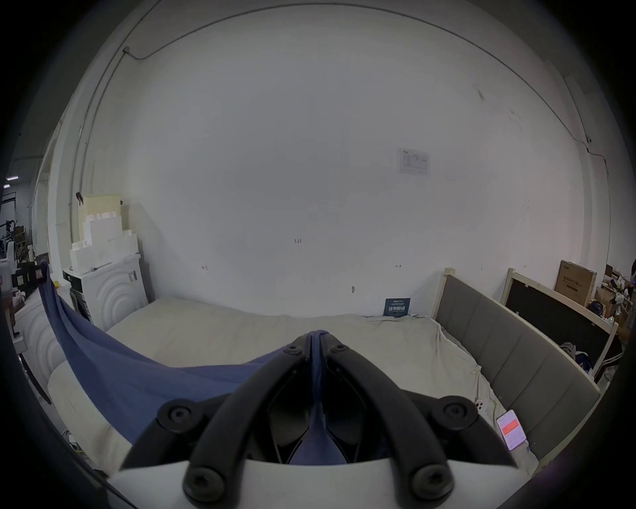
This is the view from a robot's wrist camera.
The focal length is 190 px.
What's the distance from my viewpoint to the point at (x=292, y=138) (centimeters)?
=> approximately 94.2 cm
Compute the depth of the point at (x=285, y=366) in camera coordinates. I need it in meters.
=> approximately 0.071 m
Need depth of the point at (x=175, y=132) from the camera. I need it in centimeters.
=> approximately 90.9 cm
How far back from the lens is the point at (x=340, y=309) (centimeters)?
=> approximately 115.4 cm
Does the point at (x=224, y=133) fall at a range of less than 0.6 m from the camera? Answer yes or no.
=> no
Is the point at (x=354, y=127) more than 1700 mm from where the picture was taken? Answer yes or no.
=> no
